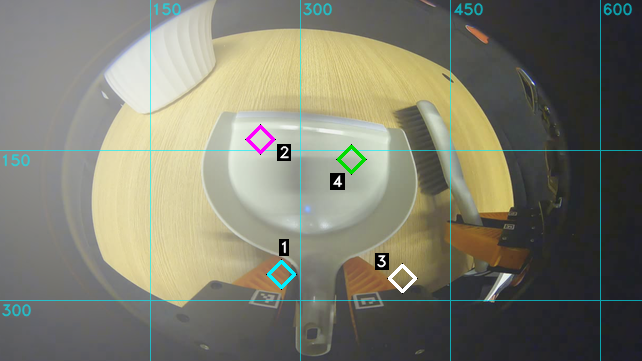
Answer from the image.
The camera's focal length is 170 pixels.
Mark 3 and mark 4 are 152 mm apart.
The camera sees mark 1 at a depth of 94 mm.
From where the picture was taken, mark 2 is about 150 mm away.
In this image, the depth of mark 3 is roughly 132 mm.
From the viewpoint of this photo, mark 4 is 161 mm away.
